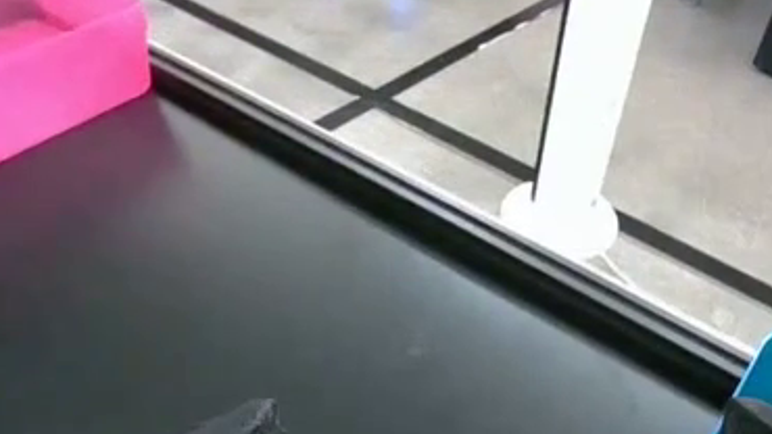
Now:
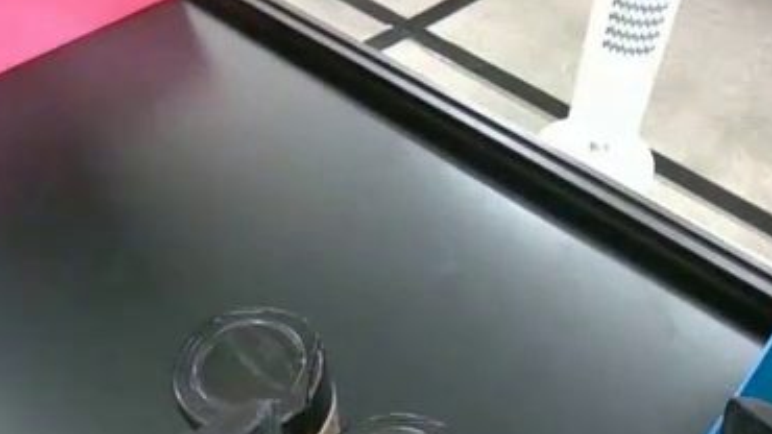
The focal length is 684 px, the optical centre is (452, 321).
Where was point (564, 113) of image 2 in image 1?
[528, 176]
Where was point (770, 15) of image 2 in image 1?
[720, 78]
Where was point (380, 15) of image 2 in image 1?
[348, 86]
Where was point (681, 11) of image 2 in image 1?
[635, 76]
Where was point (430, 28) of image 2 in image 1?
[396, 97]
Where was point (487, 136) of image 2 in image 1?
[449, 222]
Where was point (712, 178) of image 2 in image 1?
[675, 234]
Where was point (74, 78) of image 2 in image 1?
[49, 175]
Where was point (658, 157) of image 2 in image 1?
[622, 216]
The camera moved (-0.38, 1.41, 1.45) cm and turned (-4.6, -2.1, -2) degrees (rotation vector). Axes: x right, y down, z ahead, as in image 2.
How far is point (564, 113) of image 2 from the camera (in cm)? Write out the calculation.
Match in image 1: (528, 176)
Lens distortion: small
With the camera's turn undone = (528, 176) rotated by (4.6, 2.1, 2) degrees = (561, 120)
Shift in y = 120 - 113 = 7 px, too small to triangulate
Estimated depth ~ 179.5 cm
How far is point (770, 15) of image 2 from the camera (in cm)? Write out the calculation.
Match in image 1: (720, 78)
Lens distortion: small
With the camera's turn undone = (720, 78) rotated by (4.6, 2.1, 2) degrees = (768, 20)
Shift in y = 20 - 15 = 5 px, too small to triangulate
Estimated depth ~ 220.3 cm
